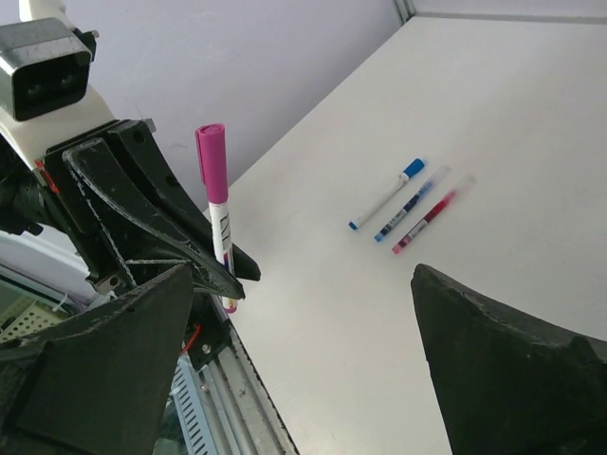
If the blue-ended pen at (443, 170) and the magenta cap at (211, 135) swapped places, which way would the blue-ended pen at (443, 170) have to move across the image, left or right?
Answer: Left
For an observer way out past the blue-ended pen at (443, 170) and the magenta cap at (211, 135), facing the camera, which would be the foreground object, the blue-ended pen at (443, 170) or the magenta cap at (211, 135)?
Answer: The blue-ended pen
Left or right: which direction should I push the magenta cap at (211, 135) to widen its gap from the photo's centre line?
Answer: Left
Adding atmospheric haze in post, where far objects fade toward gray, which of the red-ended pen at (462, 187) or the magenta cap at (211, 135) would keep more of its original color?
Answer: The magenta cap
